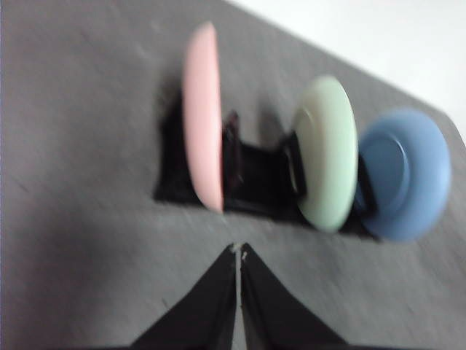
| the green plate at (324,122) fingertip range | 26.7 centimetres |
